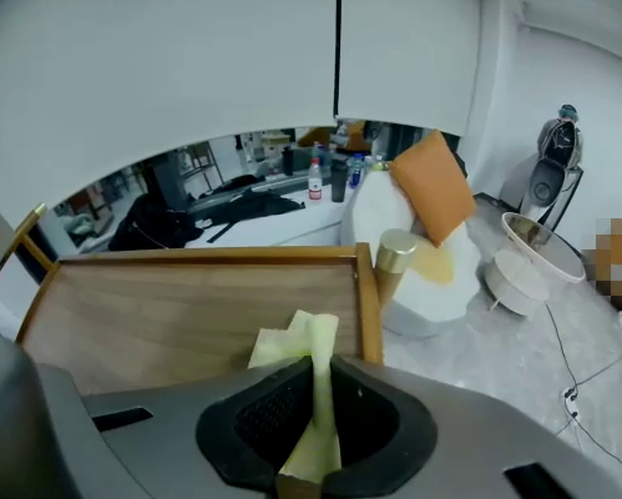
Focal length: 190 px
Prompt: Find the real distance, not the image one, between the brass-capped post at (397, 250) and point (299, 373). Reply in plain English.
Response: It comes to 8.9 cm.

Prompt: Find the real distance, not the image one, between point (213, 112) and point (232, 273). Reply in plain English.
Response: It comes to 77.4 cm.

Prompt: Find the real distance, not the image one, between point (395, 372) and point (404, 211). Reply in plain English.
Response: It comes to 94.0 cm.

Prompt: Find the real distance, not the image one, between point (227, 111) and point (419, 357). Reply in plain English.
Response: It comes to 128.3 cm.

Prompt: From where this photo was taken, how far away is point (227, 111)? Reply in plain English.
Response: I'd estimate 63.2 cm.

Prompt: Quick sanity check: the brass-capped post at (397, 250) more than 17 cm out from the camera? Return a boolean.
Response: False

Prompt: Of the two, point (404, 211) and point (299, 373), which one is farther back? Reply in plain English.
Response: The more distant is point (404, 211).

